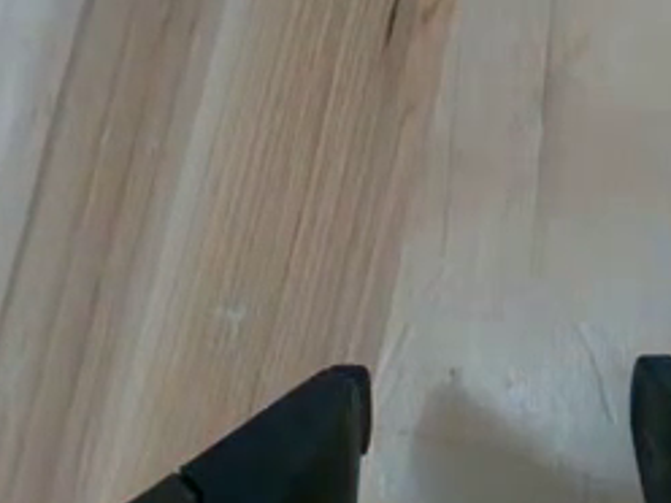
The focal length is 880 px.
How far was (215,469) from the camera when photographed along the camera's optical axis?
7.7 cm

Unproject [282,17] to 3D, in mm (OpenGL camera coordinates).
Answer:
(-7, 34, -131)

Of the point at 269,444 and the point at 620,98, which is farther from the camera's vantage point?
the point at 620,98

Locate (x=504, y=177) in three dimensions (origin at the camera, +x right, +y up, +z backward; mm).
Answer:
(22, 10, -111)

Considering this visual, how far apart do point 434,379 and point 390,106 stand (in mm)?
38

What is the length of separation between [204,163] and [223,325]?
25 mm

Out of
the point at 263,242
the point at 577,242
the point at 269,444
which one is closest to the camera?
the point at 269,444

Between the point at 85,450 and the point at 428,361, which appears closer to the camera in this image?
the point at 428,361

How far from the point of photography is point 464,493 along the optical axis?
0.106 m

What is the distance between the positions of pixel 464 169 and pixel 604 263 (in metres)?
0.022

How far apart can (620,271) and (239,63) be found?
0.065 m

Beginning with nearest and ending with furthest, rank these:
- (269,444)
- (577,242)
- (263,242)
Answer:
(269,444) < (577,242) < (263,242)

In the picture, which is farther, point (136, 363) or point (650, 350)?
point (136, 363)

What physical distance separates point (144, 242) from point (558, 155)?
65 millimetres

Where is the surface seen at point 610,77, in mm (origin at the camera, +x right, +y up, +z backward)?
(35, 22, -107)

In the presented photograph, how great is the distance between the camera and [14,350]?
0.147m

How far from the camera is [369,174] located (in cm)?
12.0

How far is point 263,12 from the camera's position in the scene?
13.3cm

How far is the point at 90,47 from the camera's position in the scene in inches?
5.90

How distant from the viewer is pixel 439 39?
118 millimetres

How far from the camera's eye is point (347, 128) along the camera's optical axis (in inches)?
4.84

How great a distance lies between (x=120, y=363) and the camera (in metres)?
0.136
